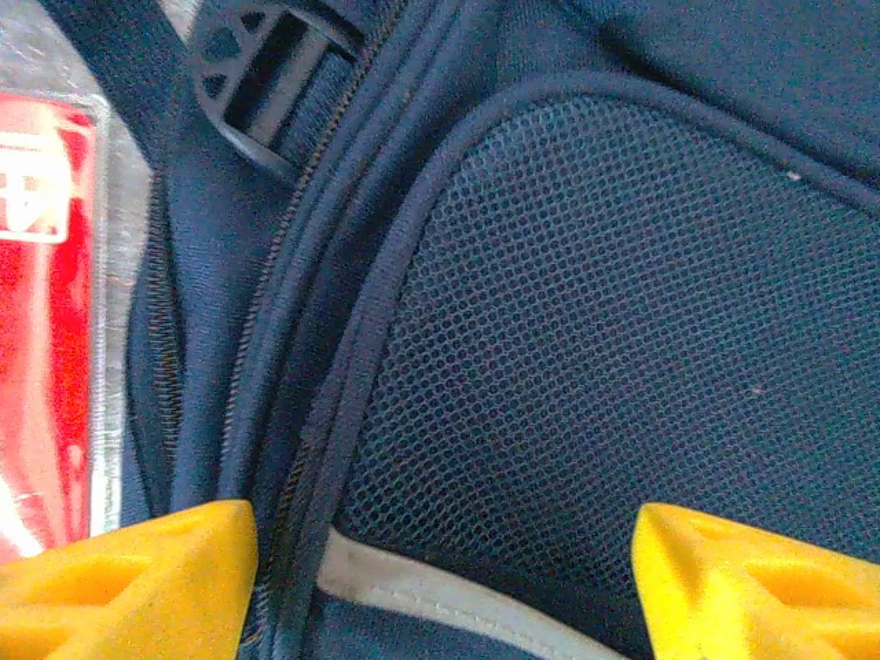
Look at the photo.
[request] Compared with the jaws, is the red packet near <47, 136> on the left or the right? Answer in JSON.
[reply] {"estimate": "left"}
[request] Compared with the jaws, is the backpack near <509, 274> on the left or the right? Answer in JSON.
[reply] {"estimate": "right"}
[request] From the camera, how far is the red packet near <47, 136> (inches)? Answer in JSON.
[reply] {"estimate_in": 5.4}
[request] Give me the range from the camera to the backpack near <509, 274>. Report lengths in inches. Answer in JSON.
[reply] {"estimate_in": 3.9}
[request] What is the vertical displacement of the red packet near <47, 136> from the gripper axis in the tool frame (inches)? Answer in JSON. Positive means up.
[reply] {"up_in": 2.2}
